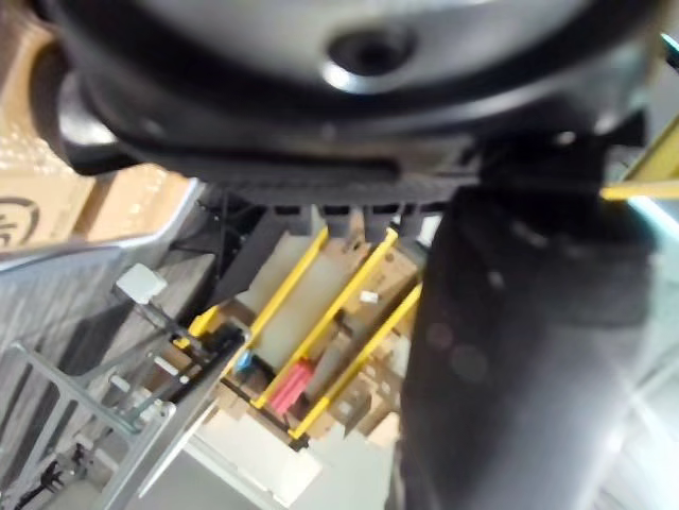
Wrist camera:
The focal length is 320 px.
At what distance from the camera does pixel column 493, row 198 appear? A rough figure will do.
49 millimetres

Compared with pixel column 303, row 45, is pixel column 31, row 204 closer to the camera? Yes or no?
No

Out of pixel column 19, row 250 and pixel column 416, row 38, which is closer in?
Pixel column 416, row 38

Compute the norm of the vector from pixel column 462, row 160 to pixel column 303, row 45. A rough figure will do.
29 millimetres

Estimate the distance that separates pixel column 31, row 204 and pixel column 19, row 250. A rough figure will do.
64 millimetres

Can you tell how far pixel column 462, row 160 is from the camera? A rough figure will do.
52 millimetres

